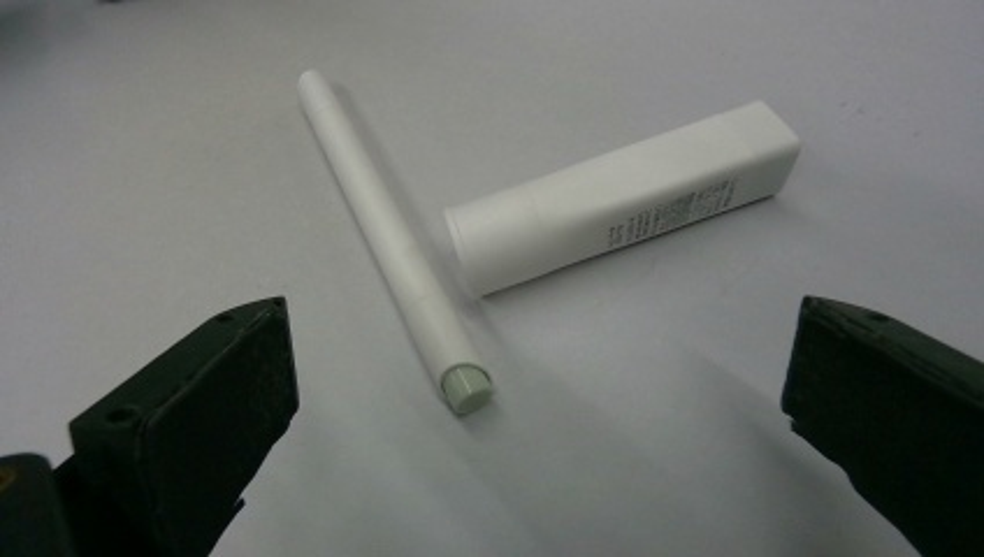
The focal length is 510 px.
<question>Measure the width of the white stick @ (446,349) from the image.</question>
<answer>12 millimetres.</answer>
<question>What's the range from the camera to the white stick @ (446,349)?</question>
<answer>119 millimetres.</answer>
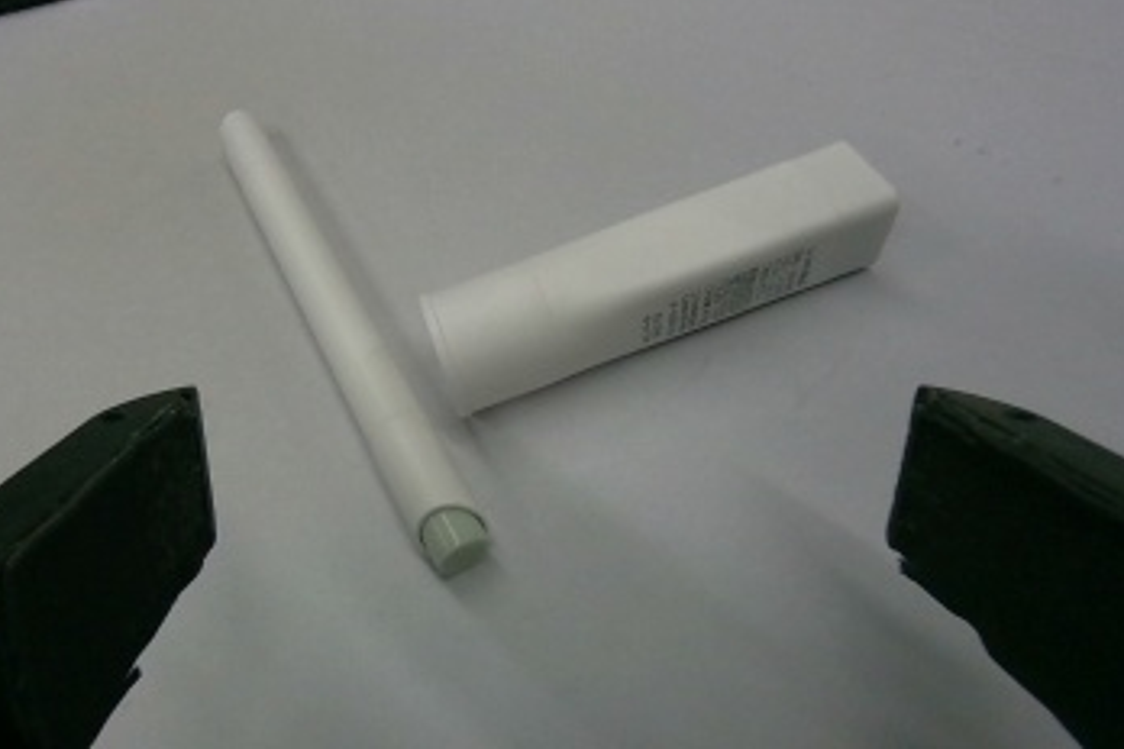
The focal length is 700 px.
<question>Measure the width of the white tube @ (440,514) from the image.</question>
<answer>12 millimetres.</answer>
<question>What's the range from the camera to the smooth white plastic bar @ (783,230)?</question>
<answer>126 millimetres.</answer>
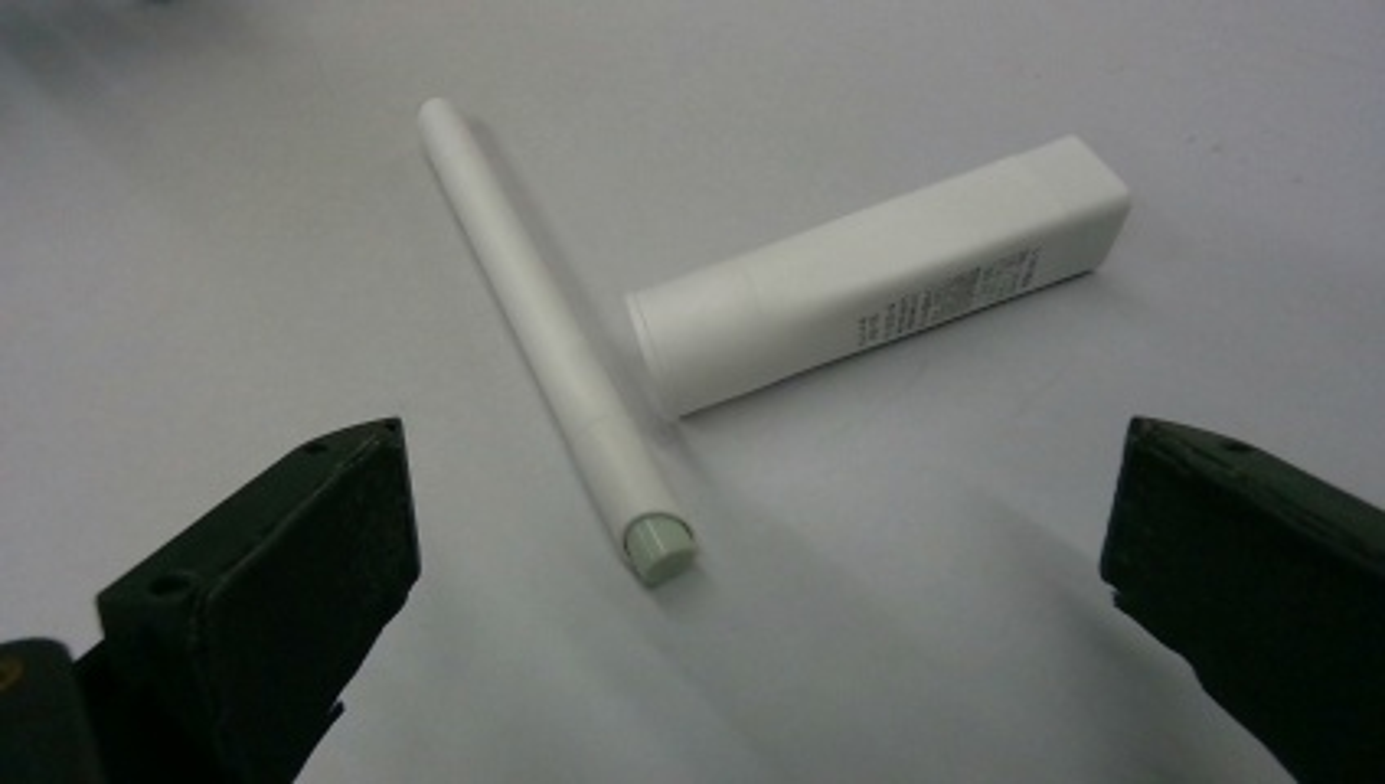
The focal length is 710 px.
<question>Measure the width of the white pen @ (632,498) from the image.</question>
<answer>11 millimetres.</answer>
<question>What's the range from the camera to the white pen @ (632,498)?</question>
<answer>118 millimetres.</answer>
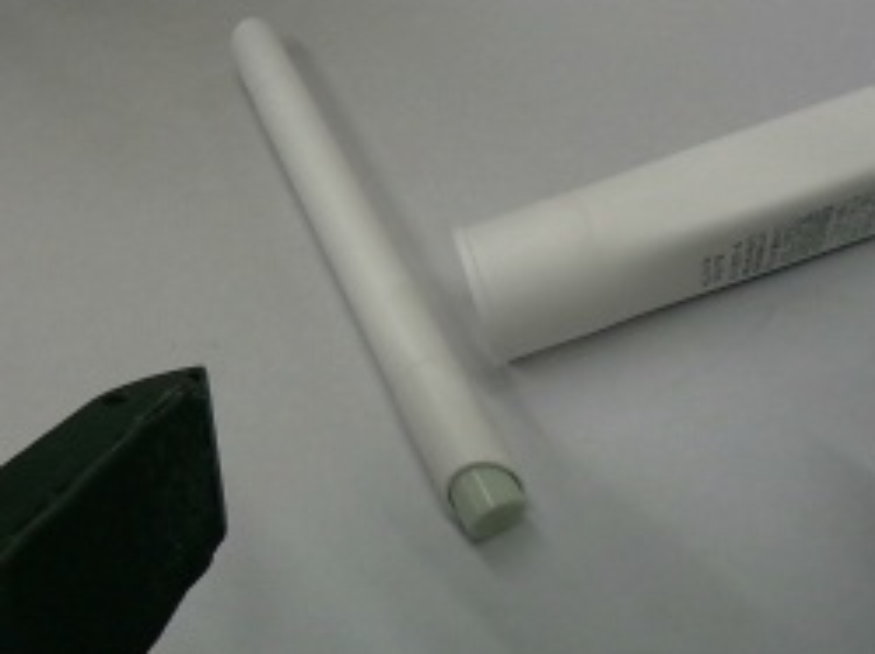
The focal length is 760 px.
<question>What's the range from the camera to the white pen @ (474,477)?</question>
<answer>115 millimetres.</answer>
